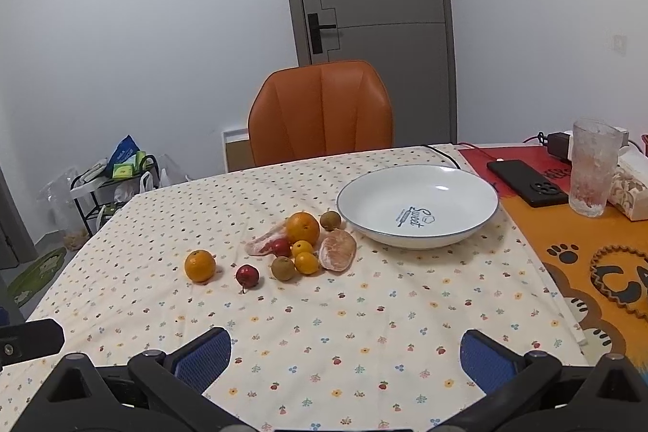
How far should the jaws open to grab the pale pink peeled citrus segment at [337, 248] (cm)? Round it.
Something like 4 centimetres.
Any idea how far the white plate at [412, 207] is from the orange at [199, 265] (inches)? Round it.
Estimated: 12 inches.
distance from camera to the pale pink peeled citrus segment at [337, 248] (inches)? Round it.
16 inches from the camera.
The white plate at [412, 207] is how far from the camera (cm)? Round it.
Close to 50 centimetres.
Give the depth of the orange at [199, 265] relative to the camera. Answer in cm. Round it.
Roughly 40 centimetres from the viewpoint.
